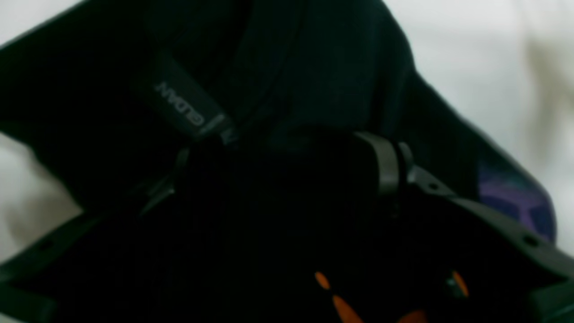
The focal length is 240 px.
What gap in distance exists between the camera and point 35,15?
120 mm
